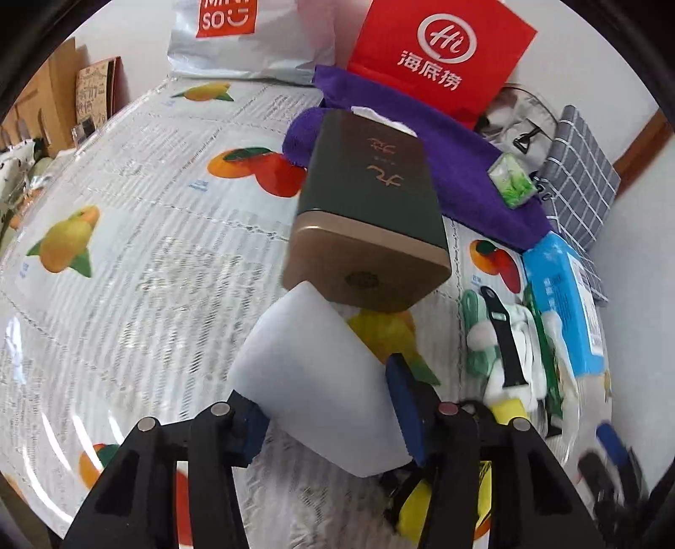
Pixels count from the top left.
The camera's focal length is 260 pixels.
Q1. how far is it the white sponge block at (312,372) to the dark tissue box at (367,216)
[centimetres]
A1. 6.9 cm

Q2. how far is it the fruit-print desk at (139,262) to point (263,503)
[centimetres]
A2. 15.7 cm

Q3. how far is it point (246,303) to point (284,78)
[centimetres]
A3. 31.7 cm

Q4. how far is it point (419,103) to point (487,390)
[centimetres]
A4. 37.4 cm

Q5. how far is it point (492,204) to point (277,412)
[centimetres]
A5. 25.2 cm

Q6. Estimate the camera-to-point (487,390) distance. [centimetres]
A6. 14.8 cm

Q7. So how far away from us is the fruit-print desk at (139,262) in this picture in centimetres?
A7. 13.0 cm

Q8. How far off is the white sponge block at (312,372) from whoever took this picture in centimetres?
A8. 8.5 cm

